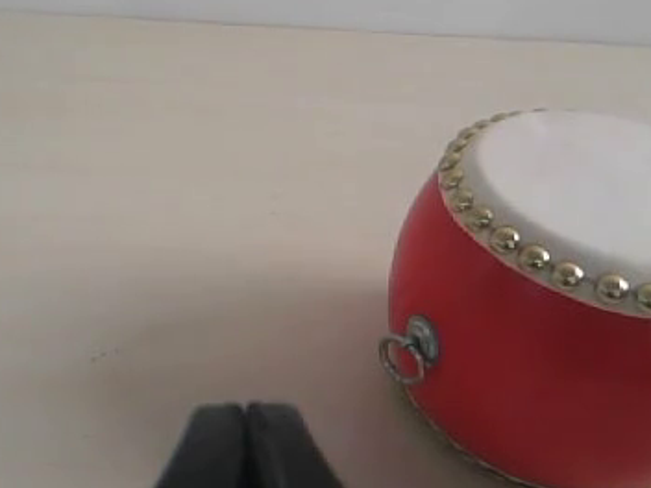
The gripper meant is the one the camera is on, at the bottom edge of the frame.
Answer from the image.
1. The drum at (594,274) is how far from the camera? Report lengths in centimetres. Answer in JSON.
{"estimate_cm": 28.0}
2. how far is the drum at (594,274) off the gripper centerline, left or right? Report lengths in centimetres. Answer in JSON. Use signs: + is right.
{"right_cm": 10.8}
